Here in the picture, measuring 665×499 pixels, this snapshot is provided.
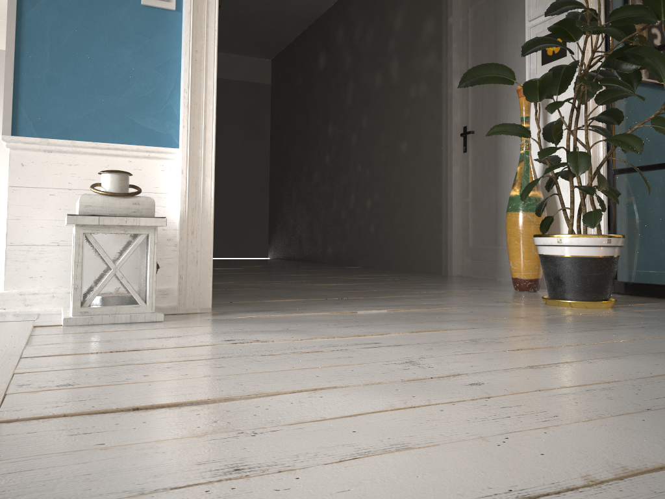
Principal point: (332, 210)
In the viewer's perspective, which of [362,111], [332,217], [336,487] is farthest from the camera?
[332,217]

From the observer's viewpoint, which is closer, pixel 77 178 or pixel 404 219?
pixel 77 178

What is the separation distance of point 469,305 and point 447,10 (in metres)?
3.09

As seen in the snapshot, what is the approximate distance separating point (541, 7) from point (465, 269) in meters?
2.00

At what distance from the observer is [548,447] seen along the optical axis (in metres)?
0.71

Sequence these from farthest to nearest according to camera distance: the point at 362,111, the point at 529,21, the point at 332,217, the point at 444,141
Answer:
the point at 332,217, the point at 362,111, the point at 444,141, the point at 529,21

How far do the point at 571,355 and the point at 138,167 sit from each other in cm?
156

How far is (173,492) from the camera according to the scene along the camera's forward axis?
578 mm

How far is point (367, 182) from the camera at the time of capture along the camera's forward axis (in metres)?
5.74

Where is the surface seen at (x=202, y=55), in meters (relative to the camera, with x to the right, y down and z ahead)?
(-0.50, -0.59, 2.19)

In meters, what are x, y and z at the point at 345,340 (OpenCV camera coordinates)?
(0.03, 0.34, 1.50)

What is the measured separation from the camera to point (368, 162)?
5735 mm

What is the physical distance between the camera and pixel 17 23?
1.96m

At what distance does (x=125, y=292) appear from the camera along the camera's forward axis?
1783mm

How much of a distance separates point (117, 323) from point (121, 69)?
941 mm

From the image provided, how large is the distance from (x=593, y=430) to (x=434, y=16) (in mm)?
4444

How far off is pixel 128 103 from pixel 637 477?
1.95m

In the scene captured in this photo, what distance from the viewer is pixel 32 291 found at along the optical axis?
1935mm

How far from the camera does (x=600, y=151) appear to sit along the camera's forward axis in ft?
9.98

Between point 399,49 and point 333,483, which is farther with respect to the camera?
point 399,49

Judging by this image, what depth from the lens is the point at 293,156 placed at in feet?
25.3

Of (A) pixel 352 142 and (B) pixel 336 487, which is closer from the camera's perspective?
(B) pixel 336 487

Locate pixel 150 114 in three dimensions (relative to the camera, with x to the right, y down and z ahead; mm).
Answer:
(-675, -355, 2136)
